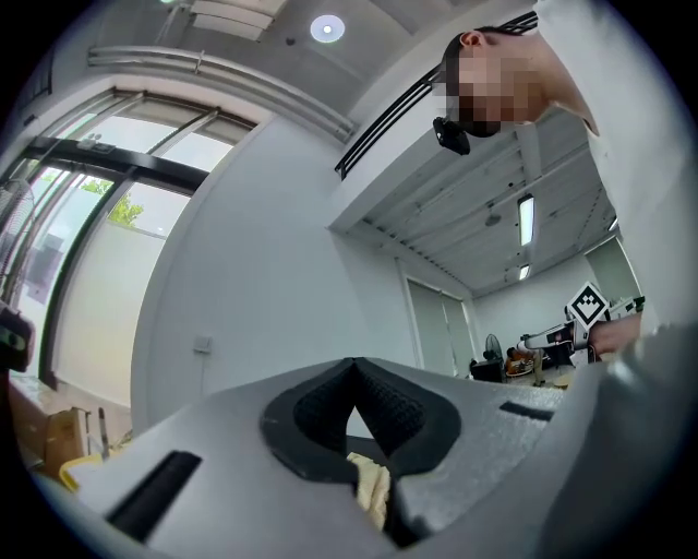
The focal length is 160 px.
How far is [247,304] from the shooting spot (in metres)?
0.91

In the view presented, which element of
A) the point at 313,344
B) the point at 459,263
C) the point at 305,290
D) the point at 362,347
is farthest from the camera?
the point at 459,263

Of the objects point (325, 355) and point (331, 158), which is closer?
point (325, 355)

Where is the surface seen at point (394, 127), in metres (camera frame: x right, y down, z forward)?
(0.383, -1.315, 1.122)

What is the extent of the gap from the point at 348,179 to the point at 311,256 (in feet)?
2.93

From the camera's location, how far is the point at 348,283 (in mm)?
1543

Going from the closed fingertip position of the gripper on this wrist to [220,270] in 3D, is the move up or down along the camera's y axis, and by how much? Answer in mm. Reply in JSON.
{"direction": "up", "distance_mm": 95}

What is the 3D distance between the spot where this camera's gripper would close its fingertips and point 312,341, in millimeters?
1094

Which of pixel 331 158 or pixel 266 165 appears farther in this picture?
pixel 331 158

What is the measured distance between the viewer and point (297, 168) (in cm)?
175.2

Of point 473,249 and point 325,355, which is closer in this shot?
point 325,355

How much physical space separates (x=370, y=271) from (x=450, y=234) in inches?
58.39

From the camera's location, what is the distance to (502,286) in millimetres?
4126

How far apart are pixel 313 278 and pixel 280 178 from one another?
1159mm

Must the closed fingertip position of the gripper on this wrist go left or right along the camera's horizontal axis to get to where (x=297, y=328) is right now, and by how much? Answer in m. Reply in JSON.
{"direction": "left", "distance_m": 0.370}

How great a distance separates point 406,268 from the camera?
2.57m

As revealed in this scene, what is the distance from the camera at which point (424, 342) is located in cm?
239.4

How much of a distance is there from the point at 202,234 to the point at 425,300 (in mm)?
3264

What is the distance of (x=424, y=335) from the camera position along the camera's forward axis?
2.46 meters

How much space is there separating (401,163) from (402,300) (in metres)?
1.56

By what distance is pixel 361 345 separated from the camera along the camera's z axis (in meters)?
1.35

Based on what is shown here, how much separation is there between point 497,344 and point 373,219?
11.404 feet

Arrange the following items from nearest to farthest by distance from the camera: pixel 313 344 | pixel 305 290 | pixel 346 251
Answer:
pixel 313 344 < pixel 305 290 < pixel 346 251

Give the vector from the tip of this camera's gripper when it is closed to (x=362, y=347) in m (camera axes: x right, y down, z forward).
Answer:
(0.096, 0.557, 1.238)

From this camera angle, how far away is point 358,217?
155.8 centimetres

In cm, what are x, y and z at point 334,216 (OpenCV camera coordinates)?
(-16.3, -60.4, 158.9)

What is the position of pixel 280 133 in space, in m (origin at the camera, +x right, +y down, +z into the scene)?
(-1.023, -2.104, 1.854)
